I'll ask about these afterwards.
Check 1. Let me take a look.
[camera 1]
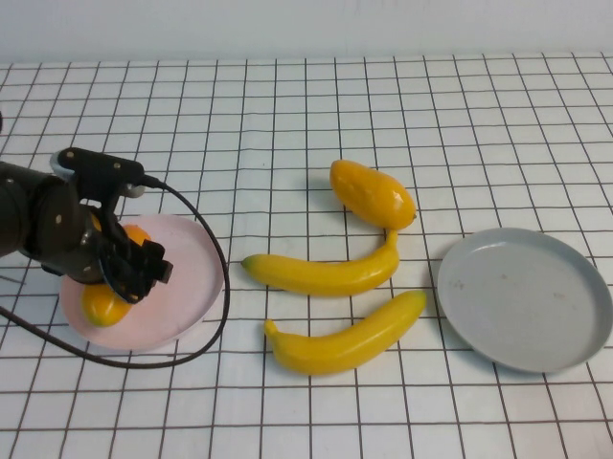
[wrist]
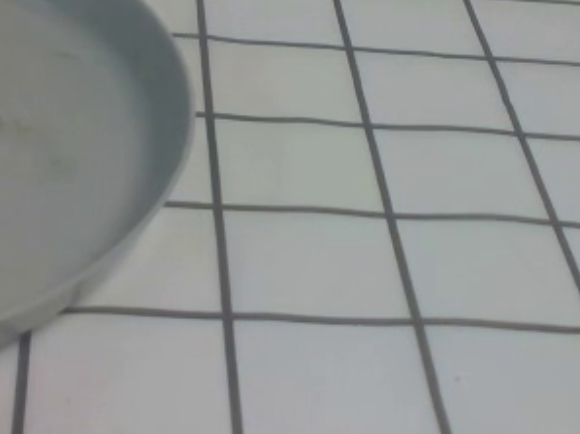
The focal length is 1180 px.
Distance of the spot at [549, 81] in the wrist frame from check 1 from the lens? 390 mm
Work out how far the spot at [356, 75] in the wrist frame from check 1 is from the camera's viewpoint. 377 mm
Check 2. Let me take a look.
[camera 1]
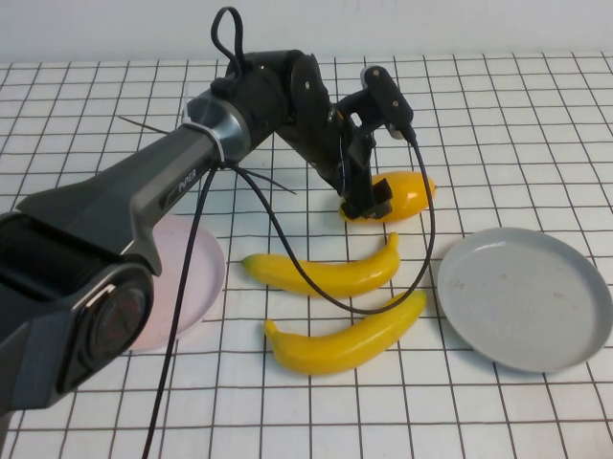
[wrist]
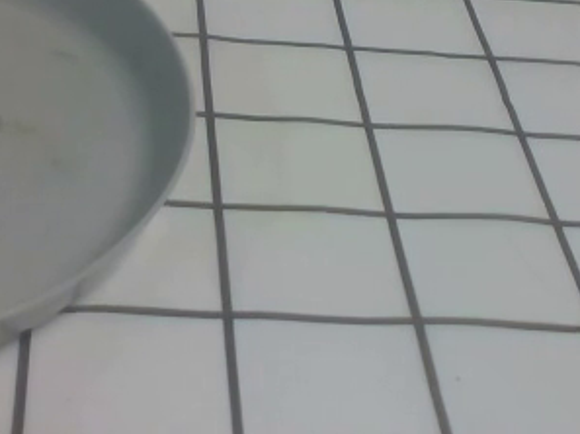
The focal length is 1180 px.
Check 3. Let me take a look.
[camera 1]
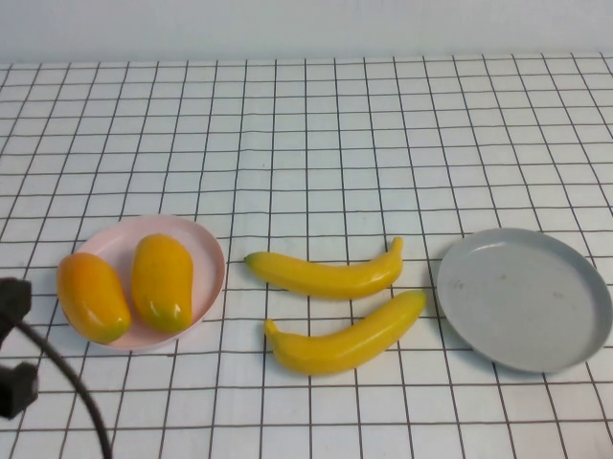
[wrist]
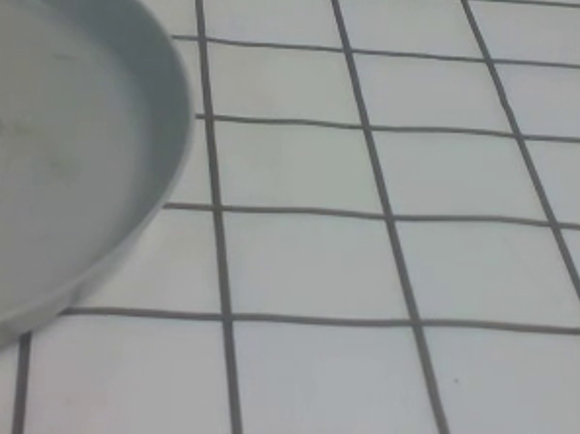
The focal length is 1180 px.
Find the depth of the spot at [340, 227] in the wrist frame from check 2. 322 mm
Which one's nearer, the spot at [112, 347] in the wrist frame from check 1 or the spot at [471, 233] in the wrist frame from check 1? The spot at [112, 347] in the wrist frame from check 1
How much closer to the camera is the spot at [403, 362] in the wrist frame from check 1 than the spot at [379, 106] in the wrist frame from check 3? 79 mm
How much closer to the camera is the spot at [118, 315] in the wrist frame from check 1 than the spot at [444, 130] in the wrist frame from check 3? 77 mm
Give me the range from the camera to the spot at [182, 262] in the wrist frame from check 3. 305 mm
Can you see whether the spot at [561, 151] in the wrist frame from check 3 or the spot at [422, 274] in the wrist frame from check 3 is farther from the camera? The spot at [561, 151] in the wrist frame from check 3
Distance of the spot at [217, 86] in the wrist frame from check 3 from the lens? 363 mm
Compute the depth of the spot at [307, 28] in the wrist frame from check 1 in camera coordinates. 393 mm
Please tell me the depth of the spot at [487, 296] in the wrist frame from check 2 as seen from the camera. 311 mm
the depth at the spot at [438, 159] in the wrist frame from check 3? 353 mm
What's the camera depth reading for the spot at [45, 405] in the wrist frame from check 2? 264 mm
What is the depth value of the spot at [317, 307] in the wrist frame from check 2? 299 mm
